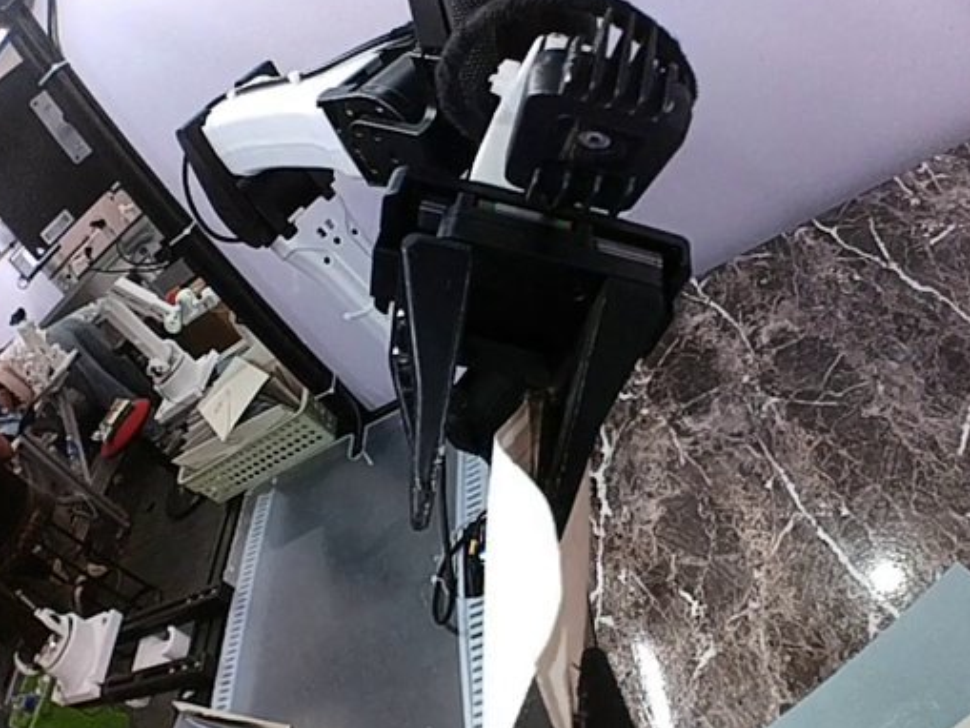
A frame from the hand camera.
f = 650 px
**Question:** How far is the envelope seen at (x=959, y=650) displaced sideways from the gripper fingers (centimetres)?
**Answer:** 25.0 cm right.

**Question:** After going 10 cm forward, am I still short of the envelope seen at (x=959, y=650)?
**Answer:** Yes.

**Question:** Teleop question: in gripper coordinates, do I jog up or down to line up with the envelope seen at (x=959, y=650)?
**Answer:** Down.

